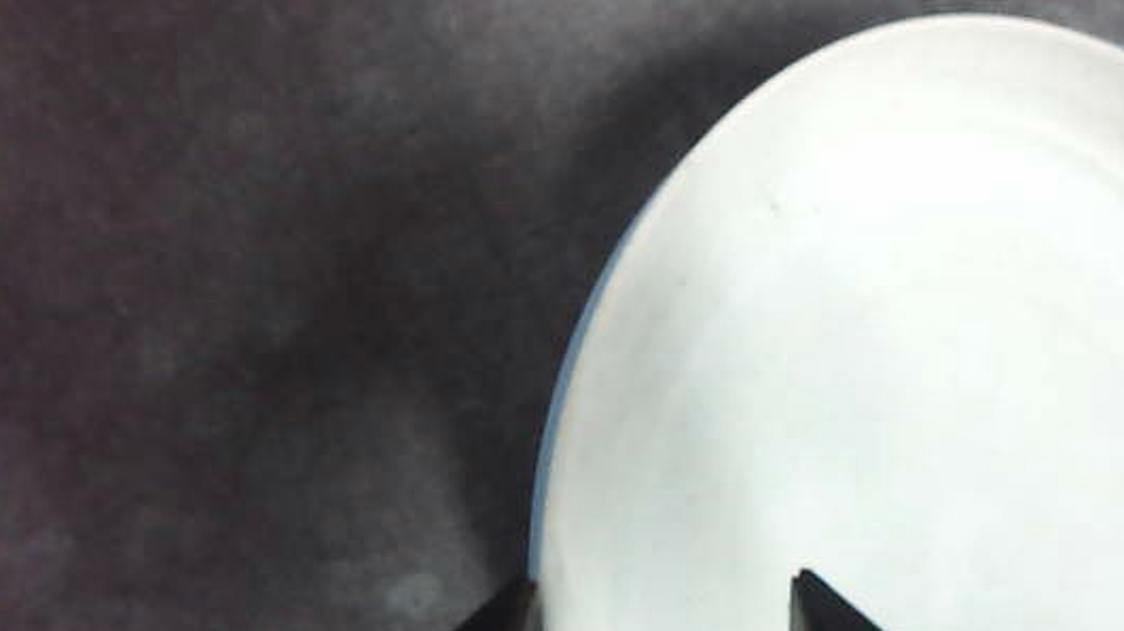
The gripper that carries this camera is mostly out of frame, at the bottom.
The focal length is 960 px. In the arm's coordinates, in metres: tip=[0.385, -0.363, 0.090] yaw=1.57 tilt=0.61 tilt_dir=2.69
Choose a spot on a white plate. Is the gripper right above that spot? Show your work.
White plate: pixel (959, 337)
Going straight down, the gripper lands at: (612, 591)
Error right in the picture ≈ 0.077 m
Error up in the picture ≈ 0.049 m
Picture right, in the arm's axes = (cos(yaw), sin(yaw)) = (cos(1.57), sin(1.57)) = (0.001, 1.000)
Picture up, in the arm's axes = (-sin(yaw), cos(yaw)) = (-1.000, 0.001)
Move = error right * picture right + error up * picture up = 0.077 * (0.001, 1.000) + 0.049 * (-1.000, 0.001) = (-0.049, 0.077) m
New position = tip + move = (0.385, -0.363) + (-0.049, 0.077) = (0.336, -0.286) m
Length of the move = sqrt((-0.049)^2 + 0.077^2) = 0.091 m
Lined up (within 0.02 m)? 0.091 >= 0.02, so no
